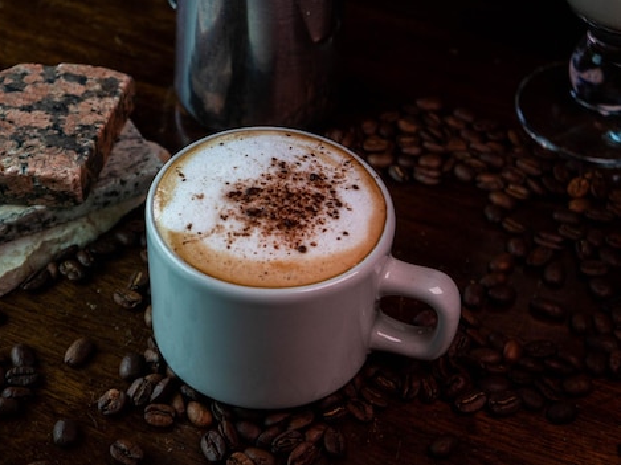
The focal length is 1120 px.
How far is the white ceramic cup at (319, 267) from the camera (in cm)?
38.8
